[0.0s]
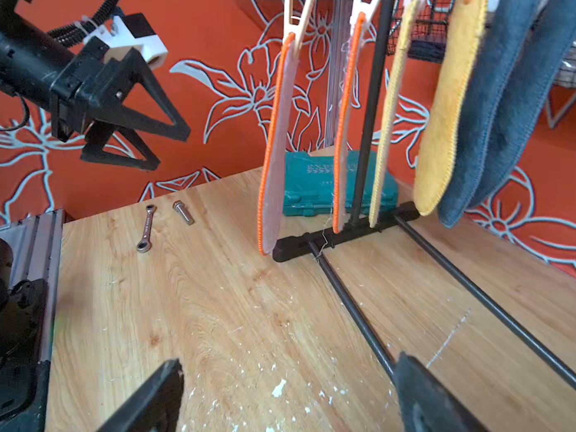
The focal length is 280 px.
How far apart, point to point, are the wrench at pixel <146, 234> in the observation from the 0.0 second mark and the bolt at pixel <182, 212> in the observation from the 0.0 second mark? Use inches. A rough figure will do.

3 inches

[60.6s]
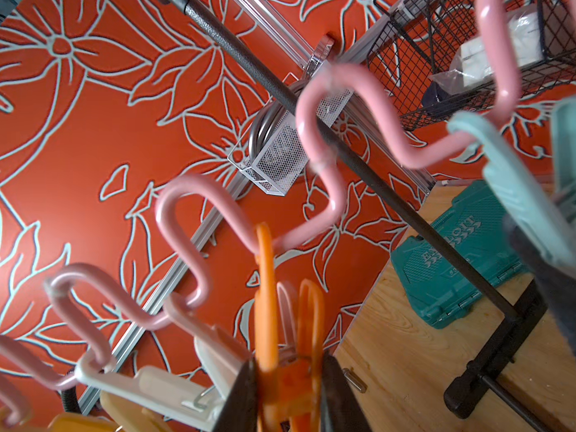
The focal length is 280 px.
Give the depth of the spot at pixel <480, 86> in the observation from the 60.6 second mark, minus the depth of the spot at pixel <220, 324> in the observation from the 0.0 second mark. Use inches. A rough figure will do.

-5 inches

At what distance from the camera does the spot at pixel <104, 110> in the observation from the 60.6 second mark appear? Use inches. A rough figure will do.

22 inches

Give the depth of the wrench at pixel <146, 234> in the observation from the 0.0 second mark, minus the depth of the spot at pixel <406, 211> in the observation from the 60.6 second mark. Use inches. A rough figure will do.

8 inches

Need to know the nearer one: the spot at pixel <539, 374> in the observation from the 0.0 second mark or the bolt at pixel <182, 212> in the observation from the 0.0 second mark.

The spot at pixel <539, 374> in the observation from the 0.0 second mark

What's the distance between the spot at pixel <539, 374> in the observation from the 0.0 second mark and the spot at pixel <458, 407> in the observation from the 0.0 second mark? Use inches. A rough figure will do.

15 inches

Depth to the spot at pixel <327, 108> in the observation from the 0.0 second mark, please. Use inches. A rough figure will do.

33 inches

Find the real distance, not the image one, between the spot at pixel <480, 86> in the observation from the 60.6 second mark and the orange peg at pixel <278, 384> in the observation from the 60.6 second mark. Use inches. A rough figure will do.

12 inches

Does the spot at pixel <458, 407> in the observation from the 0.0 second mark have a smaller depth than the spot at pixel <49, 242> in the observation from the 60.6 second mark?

Yep

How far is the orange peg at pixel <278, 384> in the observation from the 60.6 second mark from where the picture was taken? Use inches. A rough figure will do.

3 inches

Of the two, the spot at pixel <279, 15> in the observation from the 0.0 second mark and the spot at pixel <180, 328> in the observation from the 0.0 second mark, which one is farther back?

The spot at pixel <279, 15> in the observation from the 0.0 second mark

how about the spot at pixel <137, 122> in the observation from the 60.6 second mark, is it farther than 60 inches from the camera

Nope

